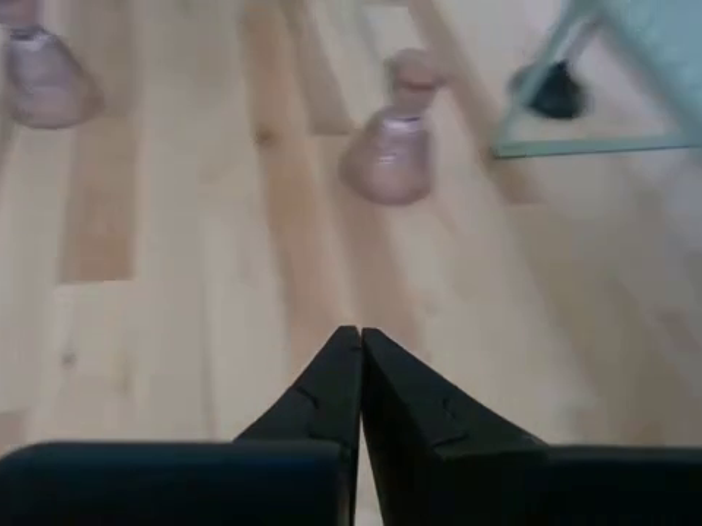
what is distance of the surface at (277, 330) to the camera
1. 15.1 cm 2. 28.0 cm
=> 2.
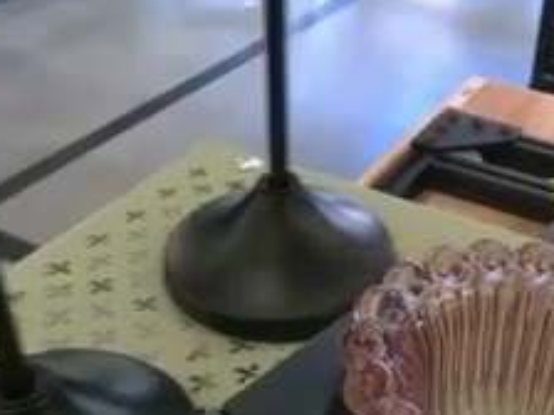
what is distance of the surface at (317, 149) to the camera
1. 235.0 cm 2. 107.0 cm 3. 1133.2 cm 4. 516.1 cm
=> 1.
